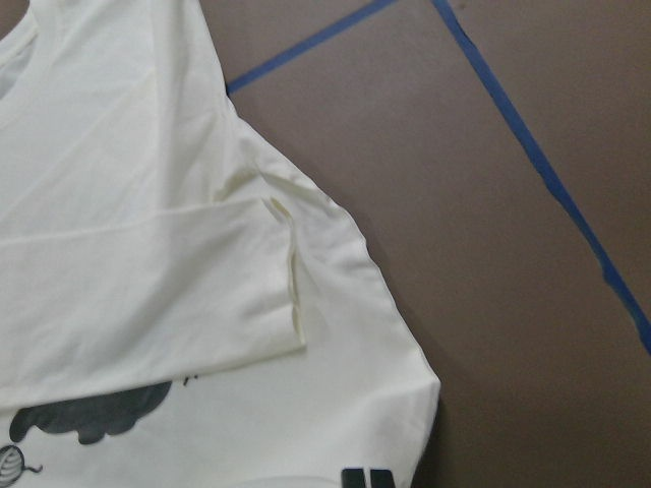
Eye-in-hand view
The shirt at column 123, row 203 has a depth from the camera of 377 mm.
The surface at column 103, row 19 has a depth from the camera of 428 mm.
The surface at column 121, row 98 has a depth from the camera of 405 mm.
